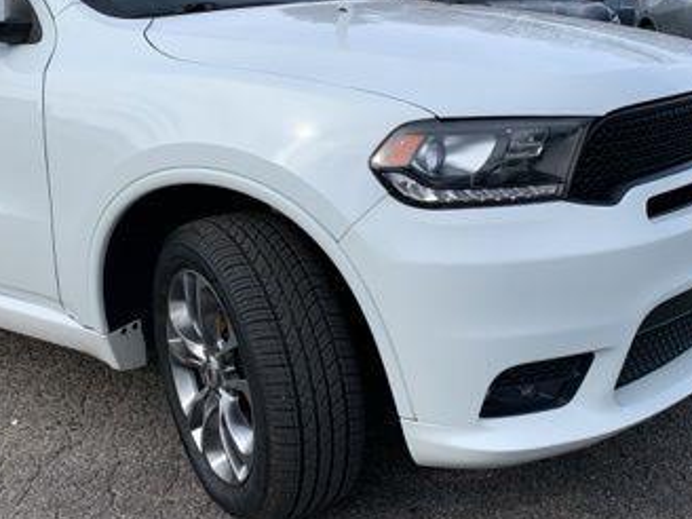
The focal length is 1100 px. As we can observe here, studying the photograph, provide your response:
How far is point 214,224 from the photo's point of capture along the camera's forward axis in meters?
2.80

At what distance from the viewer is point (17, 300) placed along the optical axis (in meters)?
3.37

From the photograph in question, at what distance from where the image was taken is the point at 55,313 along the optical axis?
10.7ft

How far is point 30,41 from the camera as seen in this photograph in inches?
126

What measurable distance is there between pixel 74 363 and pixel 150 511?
1237 mm

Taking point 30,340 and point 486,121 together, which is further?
point 30,340

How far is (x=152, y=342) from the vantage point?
11.4 feet

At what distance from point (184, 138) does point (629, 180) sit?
1089mm

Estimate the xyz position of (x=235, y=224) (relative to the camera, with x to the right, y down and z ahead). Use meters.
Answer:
(-0.28, -0.09, 2.78)

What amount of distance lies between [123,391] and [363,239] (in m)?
1.71

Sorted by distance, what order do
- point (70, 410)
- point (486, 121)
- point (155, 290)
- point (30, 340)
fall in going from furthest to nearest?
point (30, 340), point (70, 410), point (155, 290), point (486, 121)

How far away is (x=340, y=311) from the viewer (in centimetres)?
270

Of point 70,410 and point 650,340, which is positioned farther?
point 70,410

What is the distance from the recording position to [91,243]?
3040 mm

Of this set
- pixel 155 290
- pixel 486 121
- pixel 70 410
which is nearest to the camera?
pixel 486 121

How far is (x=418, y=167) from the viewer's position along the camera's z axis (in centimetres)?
248

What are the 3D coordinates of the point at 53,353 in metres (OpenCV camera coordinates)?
(-1.16, 0.37, 4.28)

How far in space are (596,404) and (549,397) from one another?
0.11 m

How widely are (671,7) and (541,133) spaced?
32.6 ft

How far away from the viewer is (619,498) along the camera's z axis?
10.3 ft

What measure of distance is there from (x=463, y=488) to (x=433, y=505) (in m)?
0.14

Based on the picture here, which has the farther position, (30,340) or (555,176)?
(30,340)

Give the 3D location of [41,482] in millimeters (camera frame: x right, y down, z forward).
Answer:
(-915, 671, 3248)
